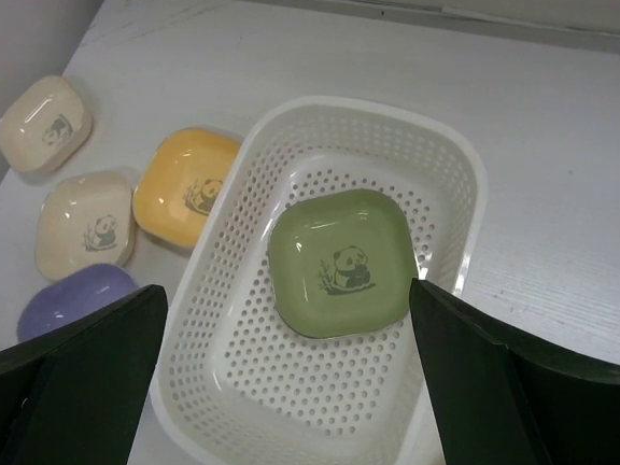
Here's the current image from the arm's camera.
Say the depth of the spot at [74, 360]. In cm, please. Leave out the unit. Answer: 8.9
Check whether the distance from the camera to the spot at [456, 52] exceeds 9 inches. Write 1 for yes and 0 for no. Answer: 1
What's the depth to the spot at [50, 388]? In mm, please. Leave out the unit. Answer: 80
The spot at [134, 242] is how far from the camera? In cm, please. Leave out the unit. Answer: 54.6
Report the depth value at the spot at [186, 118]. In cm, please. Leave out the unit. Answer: 58.6
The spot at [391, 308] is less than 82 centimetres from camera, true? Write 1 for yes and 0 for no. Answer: 1
